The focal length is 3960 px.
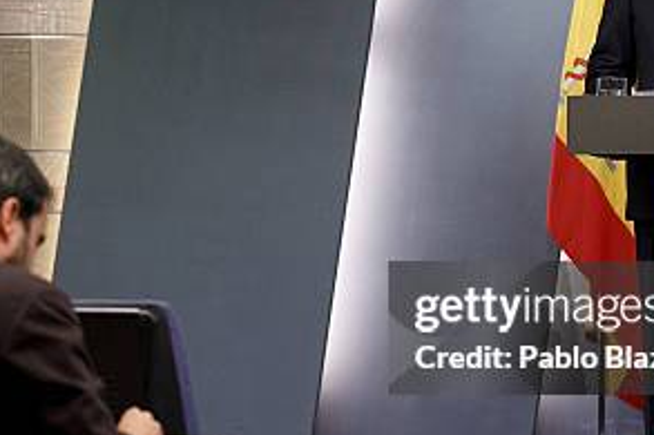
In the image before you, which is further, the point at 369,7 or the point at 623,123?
the point at 369,7

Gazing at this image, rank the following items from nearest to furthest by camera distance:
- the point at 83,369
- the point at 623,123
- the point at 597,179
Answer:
the point at 83,369 → the point at 623,123 → the point at 597,179

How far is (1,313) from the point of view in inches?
240

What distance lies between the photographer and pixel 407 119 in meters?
14.4

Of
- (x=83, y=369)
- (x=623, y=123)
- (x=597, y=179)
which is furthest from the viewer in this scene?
(x=597, y=179)

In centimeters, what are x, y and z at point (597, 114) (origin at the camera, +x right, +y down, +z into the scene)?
(62, -23, 904)

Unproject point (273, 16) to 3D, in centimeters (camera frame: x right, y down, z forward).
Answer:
(-19, -72, 1427)

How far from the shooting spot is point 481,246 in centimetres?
1411

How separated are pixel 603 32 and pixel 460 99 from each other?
3.89 metres

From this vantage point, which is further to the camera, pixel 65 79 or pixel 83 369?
pixel 65 79

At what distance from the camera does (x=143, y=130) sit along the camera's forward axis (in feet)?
47.0

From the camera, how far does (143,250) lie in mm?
14150

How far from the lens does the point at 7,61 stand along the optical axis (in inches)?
580

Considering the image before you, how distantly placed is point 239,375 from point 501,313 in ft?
3.67

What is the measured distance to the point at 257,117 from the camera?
1419cm

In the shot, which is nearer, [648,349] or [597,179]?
[648,349]

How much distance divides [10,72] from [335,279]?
1546mm

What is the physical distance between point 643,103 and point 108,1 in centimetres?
572

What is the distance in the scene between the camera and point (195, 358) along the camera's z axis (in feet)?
45.9

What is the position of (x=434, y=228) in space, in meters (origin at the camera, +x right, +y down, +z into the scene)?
(0.38, 0.04, 14.23)

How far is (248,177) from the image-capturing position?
14122 mm

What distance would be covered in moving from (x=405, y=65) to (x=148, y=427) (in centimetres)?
781

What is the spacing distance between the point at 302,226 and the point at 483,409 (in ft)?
2.98
